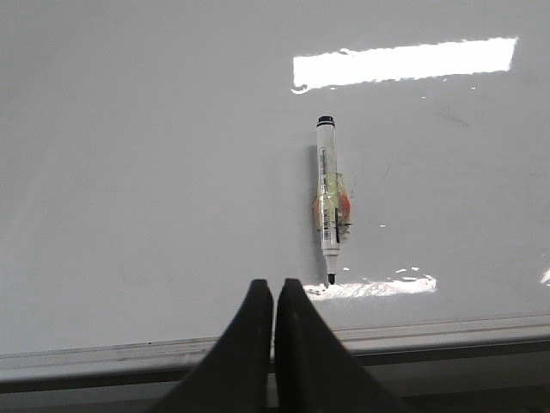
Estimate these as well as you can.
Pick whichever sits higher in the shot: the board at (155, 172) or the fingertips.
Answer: the board at (155, 172)
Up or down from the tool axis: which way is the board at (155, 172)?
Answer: down
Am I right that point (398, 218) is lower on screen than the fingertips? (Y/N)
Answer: N
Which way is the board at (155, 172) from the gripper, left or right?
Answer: left
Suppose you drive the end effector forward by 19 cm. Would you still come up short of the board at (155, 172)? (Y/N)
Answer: Y
